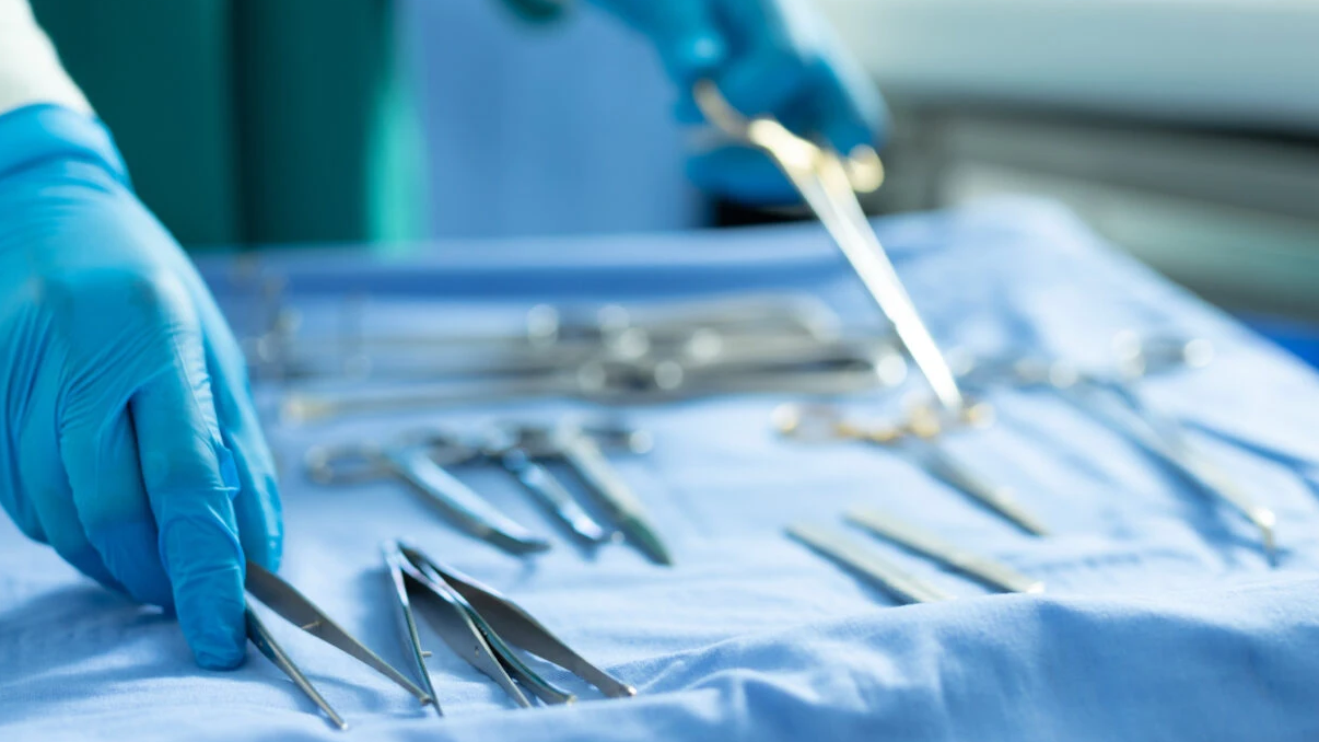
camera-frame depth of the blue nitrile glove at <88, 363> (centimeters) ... 62.5
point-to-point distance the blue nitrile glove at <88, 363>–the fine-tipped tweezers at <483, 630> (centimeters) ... 13.0
